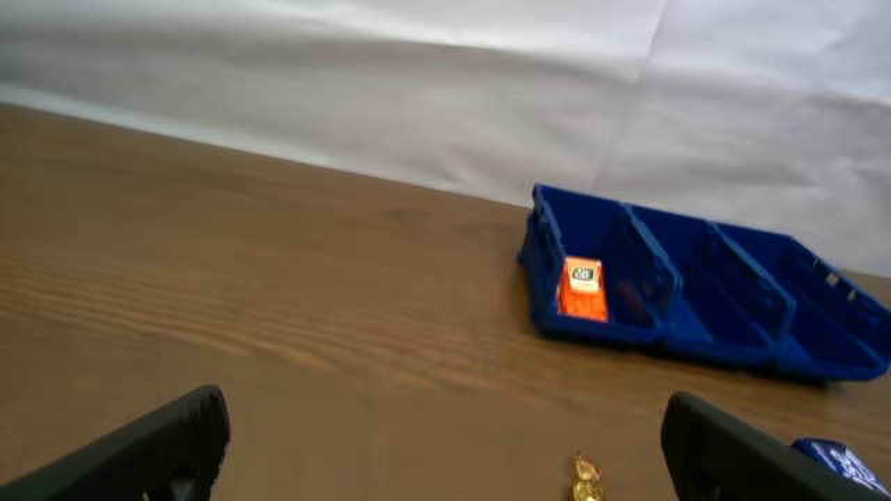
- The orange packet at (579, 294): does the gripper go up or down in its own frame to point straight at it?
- down
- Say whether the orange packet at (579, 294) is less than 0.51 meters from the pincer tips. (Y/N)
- Y
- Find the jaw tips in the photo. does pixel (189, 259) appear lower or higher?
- higher
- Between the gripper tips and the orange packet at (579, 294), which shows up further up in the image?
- the orange packet at (579, 294)
